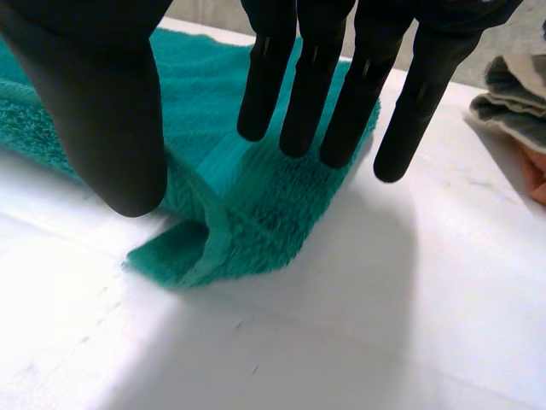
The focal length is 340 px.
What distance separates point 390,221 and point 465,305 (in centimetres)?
5.0

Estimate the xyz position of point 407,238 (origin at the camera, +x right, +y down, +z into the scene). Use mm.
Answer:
(64, 17, 157)

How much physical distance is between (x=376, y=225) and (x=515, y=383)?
77mm

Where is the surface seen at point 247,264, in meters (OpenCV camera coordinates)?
(-0.008, 0.022, 0.120)

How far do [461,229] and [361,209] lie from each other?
5.4cm

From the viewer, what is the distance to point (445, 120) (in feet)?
1.064

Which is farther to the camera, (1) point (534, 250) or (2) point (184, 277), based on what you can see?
(1) point (534, 250)

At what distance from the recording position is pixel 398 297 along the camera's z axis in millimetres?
127

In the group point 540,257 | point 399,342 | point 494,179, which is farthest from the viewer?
point 494,179

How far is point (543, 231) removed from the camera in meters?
0.182

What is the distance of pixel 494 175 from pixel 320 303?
0.190 m

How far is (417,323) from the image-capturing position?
0.390 feet

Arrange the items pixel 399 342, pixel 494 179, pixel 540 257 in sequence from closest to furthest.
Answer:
pixel 399 342 → pixel 540 257 → pixel 494 179

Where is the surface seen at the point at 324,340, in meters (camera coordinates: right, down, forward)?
(0.018, 0.045, 0.109)

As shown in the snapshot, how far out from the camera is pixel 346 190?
181mm

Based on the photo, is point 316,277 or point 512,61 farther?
point 512,61

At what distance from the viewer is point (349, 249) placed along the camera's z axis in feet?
0.468

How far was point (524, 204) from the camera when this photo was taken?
0.204m

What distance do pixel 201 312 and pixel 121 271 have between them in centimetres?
3.3

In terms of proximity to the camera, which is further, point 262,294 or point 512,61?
point 512,61

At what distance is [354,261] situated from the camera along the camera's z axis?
0.451ft

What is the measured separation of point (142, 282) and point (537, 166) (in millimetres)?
264

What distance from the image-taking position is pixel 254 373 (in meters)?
0.098
